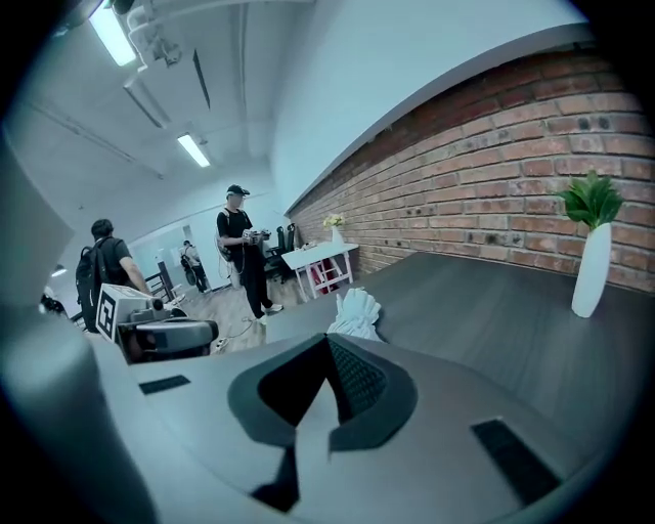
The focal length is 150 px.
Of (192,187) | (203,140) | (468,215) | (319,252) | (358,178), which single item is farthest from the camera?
(192,187)

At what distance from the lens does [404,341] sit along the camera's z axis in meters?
0.293

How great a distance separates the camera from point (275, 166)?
2.971 m

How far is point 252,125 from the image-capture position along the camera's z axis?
2.245 m

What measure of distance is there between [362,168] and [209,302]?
3.931 m

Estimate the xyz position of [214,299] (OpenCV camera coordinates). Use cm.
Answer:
(-265.5, 97.6, 310.6)

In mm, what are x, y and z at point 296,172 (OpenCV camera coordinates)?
(-413, -1149, 1897)

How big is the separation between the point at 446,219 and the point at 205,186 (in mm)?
4827

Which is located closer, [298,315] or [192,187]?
[298,315]

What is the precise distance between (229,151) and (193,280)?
138.01 inches

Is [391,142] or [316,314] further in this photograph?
[391,142]

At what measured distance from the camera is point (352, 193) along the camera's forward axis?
3.945ft

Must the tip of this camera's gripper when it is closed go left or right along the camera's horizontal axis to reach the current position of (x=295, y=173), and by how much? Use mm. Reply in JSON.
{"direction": "left", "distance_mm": 428}

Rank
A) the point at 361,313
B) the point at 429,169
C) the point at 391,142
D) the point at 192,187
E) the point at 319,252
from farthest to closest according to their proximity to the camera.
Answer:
the point at 192,187
the point at 319,252
the point at 391,142
the point at 429,169
the point at 361,313

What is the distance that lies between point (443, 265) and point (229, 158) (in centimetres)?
476.6

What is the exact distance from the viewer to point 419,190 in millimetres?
668

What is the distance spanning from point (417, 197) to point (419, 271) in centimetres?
39.5

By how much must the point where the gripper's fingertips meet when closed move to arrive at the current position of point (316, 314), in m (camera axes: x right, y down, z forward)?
(-0.027, 0.134, 0.385)

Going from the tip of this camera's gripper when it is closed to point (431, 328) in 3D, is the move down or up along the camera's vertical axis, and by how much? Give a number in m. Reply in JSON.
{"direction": "down", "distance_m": 0.109}

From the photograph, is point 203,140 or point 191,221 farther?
point 191,221

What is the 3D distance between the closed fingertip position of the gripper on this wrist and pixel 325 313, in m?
0.398

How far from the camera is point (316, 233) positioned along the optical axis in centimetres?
233.1

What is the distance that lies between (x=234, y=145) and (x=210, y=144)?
595mm

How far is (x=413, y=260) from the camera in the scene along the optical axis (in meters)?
0.685

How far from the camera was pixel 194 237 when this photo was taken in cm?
328.1

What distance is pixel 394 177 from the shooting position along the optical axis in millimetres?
775

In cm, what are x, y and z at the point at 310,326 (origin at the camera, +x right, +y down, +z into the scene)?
(-4.9, 20.6, 43.5)
